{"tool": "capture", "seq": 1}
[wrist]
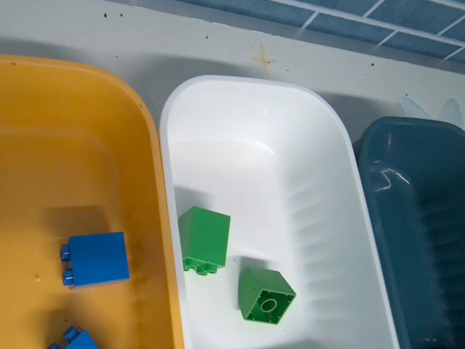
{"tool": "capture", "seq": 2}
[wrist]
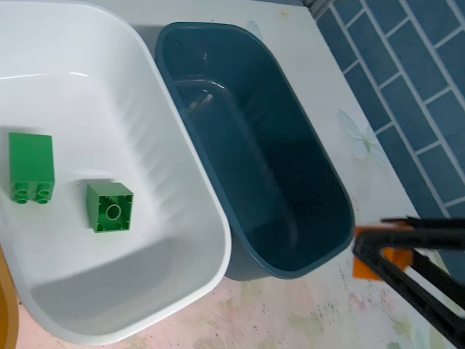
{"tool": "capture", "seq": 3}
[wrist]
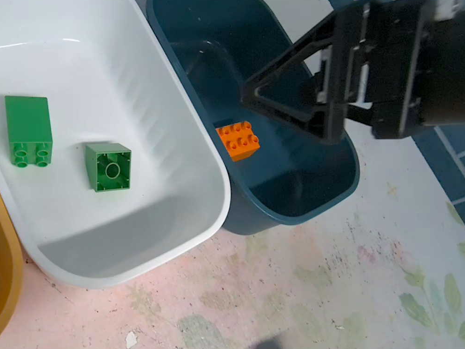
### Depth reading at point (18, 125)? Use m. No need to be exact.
I'd estimate 0.21 metres.

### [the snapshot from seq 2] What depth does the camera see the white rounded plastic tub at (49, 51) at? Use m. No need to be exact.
It's 0.26 metres away.

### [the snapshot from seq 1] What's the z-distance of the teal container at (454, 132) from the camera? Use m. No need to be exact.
The camera is 0.37 metres from the teal container at (454, 132).

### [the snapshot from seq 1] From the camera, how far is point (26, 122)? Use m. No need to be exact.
Looks like 0.21 metres.

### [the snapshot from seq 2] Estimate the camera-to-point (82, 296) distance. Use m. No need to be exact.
0.21 metres from the camera.

